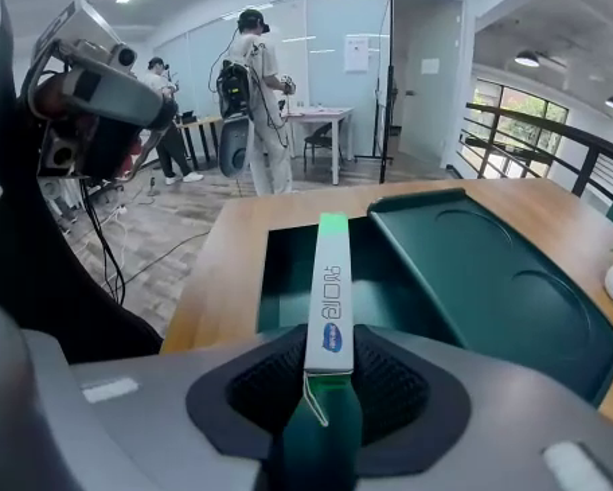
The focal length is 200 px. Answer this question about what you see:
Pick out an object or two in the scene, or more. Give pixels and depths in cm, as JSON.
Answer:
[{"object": "bandage box", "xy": [330, 293], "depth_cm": 11.4}, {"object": "lid", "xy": [499, 291], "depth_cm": 11.0}, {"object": "tray", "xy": [379, 283], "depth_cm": 19.9}]

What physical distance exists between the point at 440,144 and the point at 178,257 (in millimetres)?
3315

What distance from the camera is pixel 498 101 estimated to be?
8.988ft

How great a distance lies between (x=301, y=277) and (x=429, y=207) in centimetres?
16.7

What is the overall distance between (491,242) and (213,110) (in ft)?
13.085

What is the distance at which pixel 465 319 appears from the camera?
0.105 m

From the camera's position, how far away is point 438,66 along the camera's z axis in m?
1.710

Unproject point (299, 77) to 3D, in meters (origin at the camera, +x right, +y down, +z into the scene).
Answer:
(-0.172, -2.277, 2.268)

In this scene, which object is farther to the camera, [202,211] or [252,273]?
[202,211]

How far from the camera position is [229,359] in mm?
73

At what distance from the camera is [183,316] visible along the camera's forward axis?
214 millimetres

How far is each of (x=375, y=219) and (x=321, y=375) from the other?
154 millimetres

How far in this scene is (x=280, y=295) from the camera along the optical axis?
0.707 ft

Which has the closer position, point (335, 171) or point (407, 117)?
point (335, 171)

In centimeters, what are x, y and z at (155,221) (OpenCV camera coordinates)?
(-172.0, -24.4, 207.3)

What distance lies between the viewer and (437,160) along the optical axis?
7.783ft

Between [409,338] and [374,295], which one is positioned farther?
[374,295]

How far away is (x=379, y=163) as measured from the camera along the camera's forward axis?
2.586m
